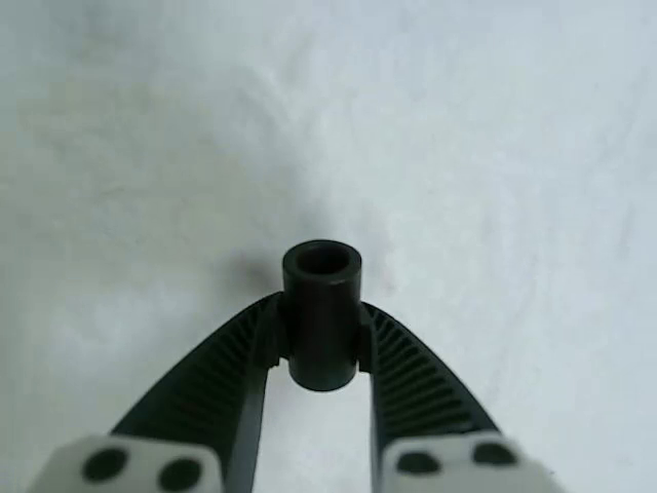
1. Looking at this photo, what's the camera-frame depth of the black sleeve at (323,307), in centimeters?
11.3cm
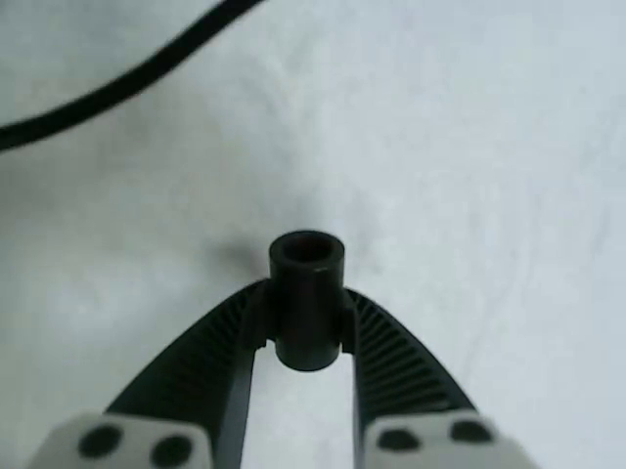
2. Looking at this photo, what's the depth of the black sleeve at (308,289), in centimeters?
11.3cm
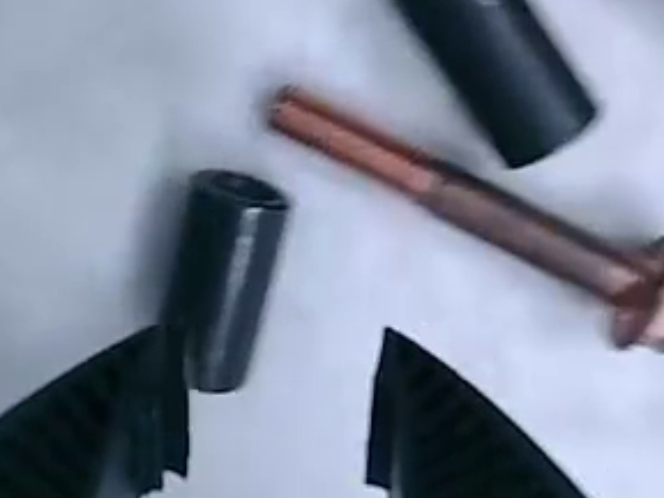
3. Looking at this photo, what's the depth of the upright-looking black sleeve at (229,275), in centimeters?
16.4cm
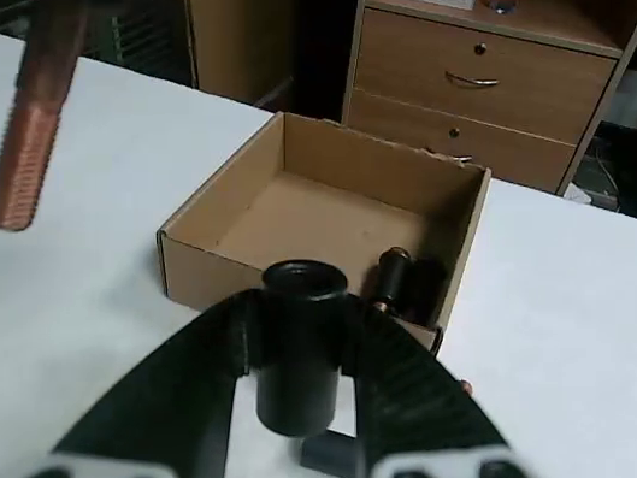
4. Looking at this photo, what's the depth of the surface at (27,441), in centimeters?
24.3cm
